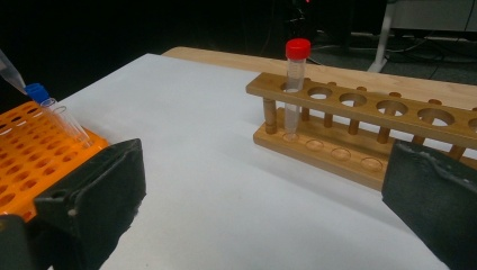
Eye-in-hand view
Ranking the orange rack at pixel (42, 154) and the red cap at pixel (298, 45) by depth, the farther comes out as the orange rack.
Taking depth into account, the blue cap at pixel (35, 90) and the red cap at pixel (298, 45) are 28.6 centimetres apart.
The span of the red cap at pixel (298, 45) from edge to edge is 2.0 centimetres.
